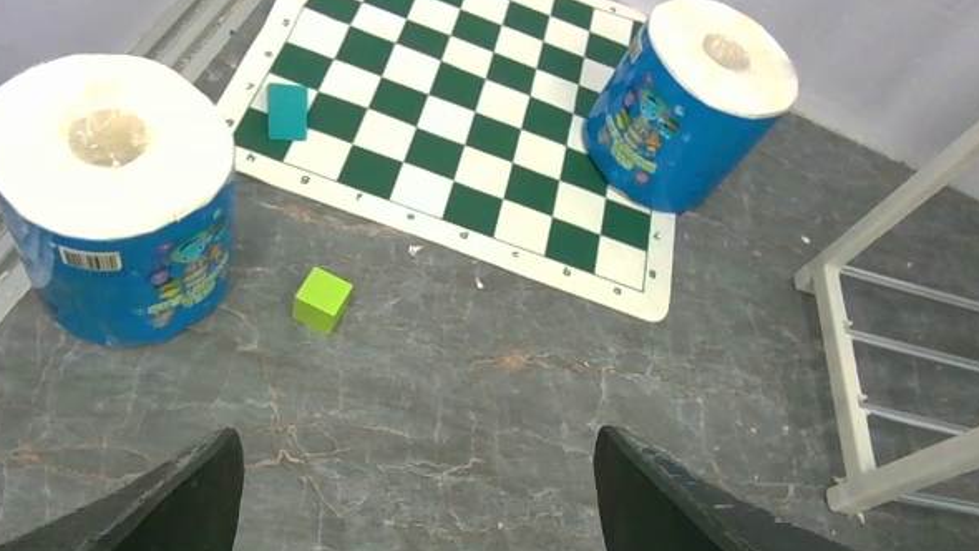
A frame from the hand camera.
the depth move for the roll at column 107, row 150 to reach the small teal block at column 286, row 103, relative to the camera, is farther
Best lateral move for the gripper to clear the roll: right.
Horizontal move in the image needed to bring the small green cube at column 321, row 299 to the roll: left.
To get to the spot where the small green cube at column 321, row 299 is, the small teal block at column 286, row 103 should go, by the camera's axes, 1.3 inches to the right, 5.3 inches down and 2.7 inches back.
